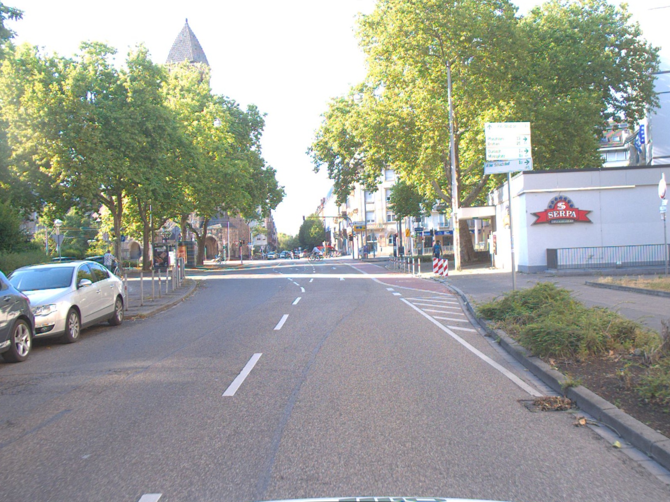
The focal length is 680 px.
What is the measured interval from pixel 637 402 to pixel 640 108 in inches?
1571

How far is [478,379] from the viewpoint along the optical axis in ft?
26.4

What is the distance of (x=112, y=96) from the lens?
51.7 metres

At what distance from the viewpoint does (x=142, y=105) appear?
53174mm

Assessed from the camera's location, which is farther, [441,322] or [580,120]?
[580,120]

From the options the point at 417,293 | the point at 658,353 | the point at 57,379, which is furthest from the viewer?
the point at 417,293

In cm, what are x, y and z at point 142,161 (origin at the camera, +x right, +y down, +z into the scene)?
(-1493, -658, 5281)

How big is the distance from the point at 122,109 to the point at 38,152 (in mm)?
6812

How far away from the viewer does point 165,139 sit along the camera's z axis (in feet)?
172

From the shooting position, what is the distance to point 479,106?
1518 inches

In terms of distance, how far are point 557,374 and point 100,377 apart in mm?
5619

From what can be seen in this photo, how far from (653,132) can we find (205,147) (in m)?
41.5

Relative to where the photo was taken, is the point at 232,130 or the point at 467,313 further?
the point at 232,130

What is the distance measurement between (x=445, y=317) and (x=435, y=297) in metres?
6.41

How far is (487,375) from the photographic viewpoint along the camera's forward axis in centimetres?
826

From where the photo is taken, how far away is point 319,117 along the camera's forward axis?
45.6 meters

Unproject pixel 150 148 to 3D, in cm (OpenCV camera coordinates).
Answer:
(-1484, -790, 5502)

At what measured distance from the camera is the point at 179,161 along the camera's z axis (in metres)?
60.0

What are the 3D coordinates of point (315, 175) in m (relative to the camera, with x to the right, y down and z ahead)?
(-1.45, -5.35, 50.14)

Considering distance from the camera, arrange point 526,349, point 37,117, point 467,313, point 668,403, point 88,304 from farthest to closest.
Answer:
point 37,117
point 467,313
point 88,304
point 526,349
point 668,403

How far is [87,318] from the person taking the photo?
13.1 metres

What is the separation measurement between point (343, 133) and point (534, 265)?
17879mm

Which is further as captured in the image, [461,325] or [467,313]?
[467,313]
